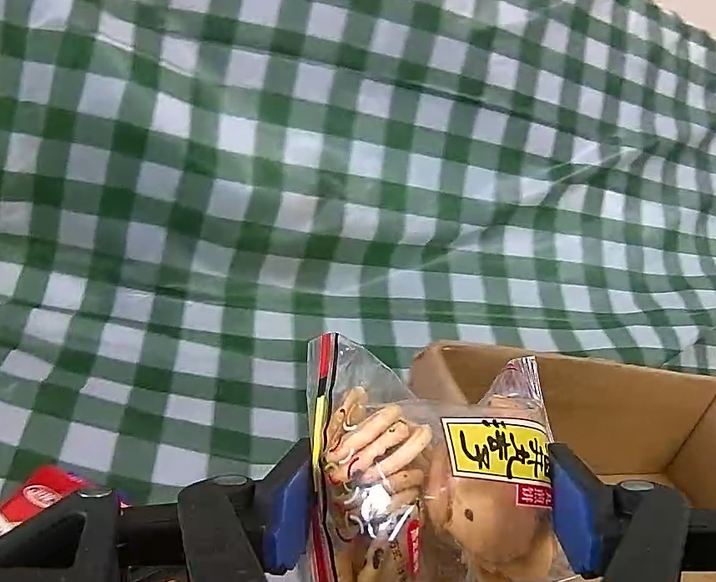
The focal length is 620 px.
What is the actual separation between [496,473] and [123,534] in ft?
0.263

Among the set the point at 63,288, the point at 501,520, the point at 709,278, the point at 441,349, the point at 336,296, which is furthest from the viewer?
the point at 709,278

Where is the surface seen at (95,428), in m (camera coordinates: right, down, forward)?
(-0.173, 0.087, 0.374)

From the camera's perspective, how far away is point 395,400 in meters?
0.152

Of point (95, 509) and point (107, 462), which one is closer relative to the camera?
point (95, 509)

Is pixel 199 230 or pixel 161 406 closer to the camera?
pixel 161 406

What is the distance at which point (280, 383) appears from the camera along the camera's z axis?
1.568 ft

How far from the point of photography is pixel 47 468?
1.012ft

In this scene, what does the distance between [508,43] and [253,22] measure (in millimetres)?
255

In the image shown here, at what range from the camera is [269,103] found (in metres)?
0.518

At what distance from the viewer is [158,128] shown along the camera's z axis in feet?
1.501

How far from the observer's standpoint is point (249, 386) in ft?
1.532

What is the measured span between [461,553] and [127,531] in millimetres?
71

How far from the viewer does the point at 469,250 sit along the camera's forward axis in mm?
613

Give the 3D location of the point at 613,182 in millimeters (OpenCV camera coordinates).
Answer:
(287, -125, 656)

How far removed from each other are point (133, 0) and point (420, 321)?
0.383 m

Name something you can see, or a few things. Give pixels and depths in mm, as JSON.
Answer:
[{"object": "open cardboard box", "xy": [654, 416], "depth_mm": 427}, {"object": "green checked cloth", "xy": [304, 149], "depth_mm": 534}]

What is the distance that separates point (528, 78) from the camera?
59.4 cm
